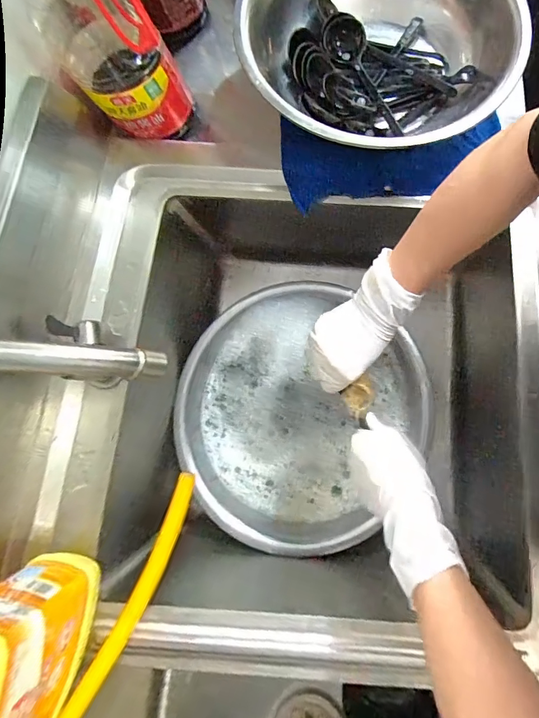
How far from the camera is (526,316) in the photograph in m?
0.552

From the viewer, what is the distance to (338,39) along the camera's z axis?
48.8 centimetres

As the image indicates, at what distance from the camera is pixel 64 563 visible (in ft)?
1.580

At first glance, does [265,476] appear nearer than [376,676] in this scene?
No

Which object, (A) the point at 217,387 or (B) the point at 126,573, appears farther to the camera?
(A) the point at 217,387

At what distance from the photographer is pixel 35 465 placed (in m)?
0.597

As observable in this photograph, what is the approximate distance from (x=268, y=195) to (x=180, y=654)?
49.4cm

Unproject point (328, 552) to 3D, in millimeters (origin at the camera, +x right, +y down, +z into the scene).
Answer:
(91, 253, 640)

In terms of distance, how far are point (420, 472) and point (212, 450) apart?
0.403 meters

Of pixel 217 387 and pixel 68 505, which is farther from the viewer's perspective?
pixel 217 387

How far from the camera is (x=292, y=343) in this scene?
693 millimetres

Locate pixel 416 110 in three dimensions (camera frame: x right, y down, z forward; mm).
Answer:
(205, -349, 498)

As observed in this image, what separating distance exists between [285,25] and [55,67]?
12.31 inches

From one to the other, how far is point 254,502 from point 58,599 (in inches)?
12.16

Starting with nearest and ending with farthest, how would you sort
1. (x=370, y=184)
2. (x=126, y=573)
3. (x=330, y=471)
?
(x=370, y=184)
(x=126, y=573)
(x=330, y=471)

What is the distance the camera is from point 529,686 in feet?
0.940

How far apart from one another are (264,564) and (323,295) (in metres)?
0.377

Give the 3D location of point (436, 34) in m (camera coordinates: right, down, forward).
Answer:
(0.240, -0.471, 0.486)

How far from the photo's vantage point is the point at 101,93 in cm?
46.3

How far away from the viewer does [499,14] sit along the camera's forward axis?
0.476 meters

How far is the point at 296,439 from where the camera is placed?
710 millimetres

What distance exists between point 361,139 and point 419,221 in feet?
0.460

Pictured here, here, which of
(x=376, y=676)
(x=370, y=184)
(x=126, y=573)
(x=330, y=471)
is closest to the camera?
(x=376, y=676)
